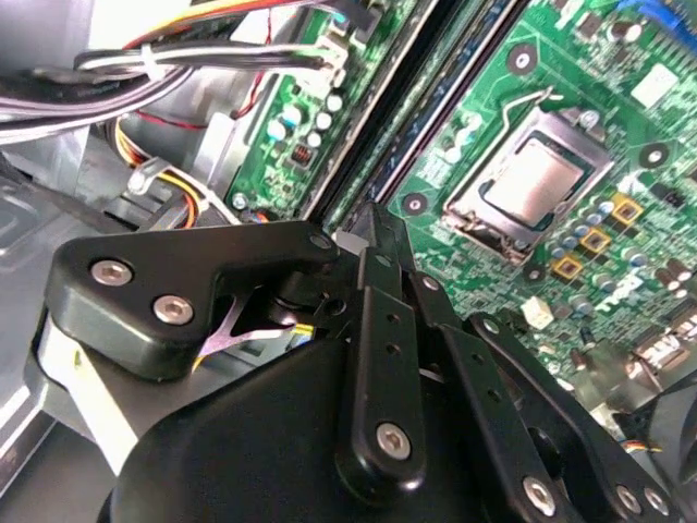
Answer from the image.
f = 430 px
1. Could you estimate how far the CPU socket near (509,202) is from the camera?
0.199 m.
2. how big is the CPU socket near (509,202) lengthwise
0.067 m.
